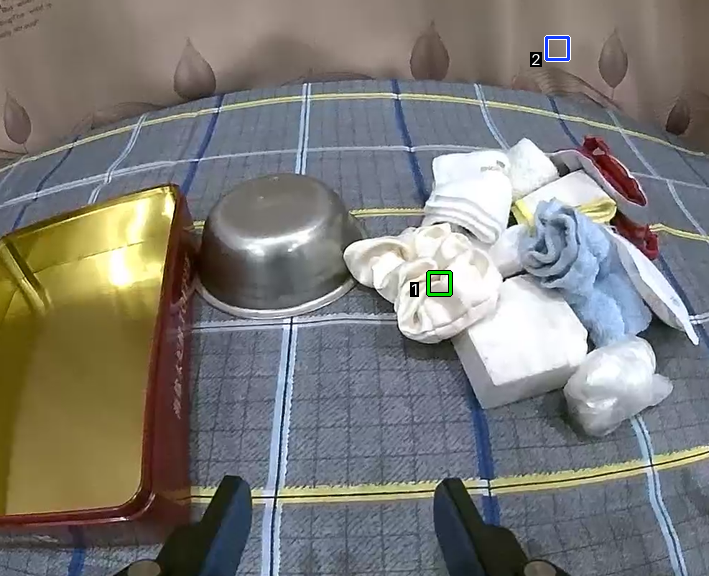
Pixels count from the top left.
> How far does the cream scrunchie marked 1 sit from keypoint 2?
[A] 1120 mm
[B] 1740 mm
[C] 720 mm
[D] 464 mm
D
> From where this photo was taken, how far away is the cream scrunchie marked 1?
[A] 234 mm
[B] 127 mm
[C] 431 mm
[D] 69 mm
A
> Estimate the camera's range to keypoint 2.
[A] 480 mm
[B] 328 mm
A
